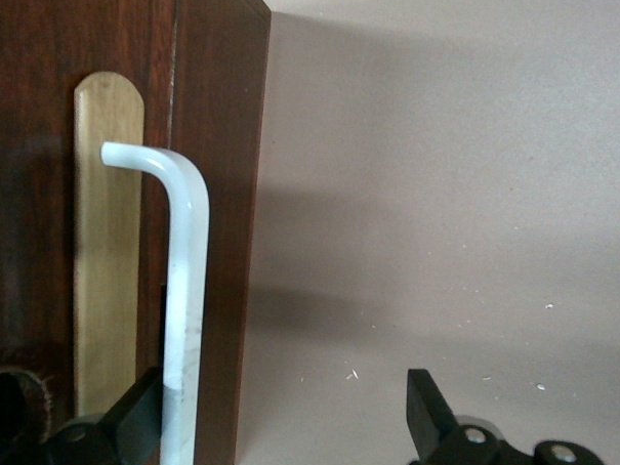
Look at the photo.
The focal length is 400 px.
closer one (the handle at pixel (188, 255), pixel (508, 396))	handle at pixel (188, 255)
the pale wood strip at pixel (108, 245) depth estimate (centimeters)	13.6
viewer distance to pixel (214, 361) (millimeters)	246
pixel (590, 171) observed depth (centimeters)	22.8
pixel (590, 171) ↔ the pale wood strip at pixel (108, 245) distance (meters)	0.253
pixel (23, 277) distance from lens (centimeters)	11.0
